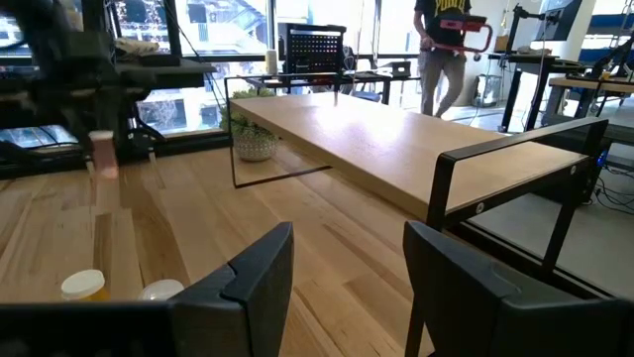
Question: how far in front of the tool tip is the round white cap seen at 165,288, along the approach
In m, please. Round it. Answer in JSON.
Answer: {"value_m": 0.11}

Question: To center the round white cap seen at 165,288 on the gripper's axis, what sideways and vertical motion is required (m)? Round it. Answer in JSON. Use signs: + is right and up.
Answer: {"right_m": -0.13, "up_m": -0.11}

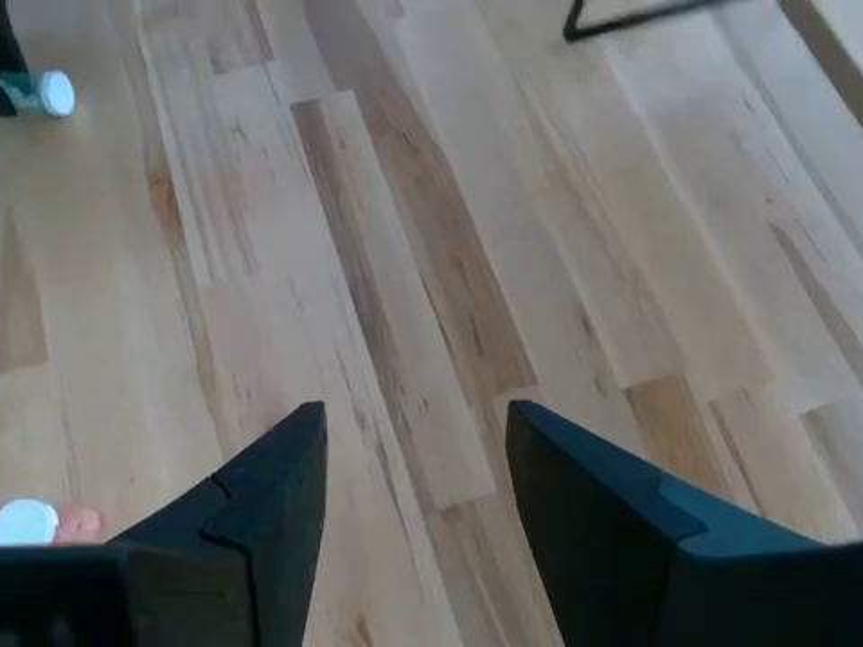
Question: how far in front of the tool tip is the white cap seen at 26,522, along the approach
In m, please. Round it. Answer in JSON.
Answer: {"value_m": 0.11}

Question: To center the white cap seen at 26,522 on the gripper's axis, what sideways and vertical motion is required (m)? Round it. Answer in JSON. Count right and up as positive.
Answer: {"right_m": -0.16, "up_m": -0.12}

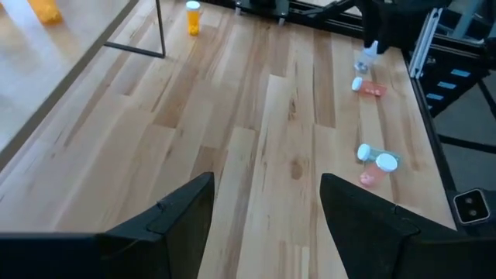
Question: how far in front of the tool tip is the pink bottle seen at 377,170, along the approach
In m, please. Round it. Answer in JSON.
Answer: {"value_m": 0.22}

